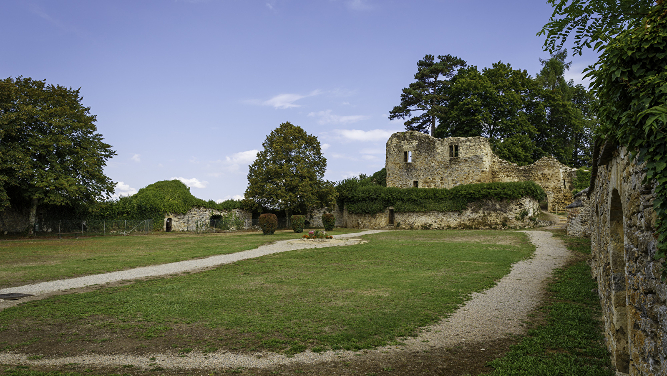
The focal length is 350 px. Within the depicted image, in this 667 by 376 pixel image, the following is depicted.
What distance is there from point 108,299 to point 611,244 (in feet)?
28.9

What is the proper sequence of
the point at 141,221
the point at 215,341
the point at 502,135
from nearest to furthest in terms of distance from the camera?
the point at 215,341 < the point at 141,221 < the point at 502,135

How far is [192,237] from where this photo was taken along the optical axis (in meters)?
24.5

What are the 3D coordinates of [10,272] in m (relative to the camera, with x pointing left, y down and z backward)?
(9.45, 2.47, -10.34)

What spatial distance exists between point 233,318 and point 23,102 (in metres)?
25.6

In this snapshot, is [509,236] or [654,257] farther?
[509,236]

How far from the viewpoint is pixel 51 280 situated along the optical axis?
9352 millimetres

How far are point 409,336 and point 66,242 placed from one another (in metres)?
21.4

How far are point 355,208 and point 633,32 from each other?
102ft

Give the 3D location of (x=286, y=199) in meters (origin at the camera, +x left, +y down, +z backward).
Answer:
(3.95, 0.93, -29.58)

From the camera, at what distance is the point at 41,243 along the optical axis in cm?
1883

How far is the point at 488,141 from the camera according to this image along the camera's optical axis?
32.4 m

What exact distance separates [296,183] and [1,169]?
741 inches

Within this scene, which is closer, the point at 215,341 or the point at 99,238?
the point at 215,341

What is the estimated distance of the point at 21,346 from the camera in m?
4.88

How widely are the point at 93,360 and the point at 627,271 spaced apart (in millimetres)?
6020

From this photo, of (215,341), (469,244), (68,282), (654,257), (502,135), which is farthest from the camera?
(502,135)

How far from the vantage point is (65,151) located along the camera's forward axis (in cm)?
2409

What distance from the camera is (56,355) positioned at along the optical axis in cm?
460

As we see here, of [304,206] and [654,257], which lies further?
[304,206]

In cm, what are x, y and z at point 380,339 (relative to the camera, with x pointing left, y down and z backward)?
(-69, 222, -519)

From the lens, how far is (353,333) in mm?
5414

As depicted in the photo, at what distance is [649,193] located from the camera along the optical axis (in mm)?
2447
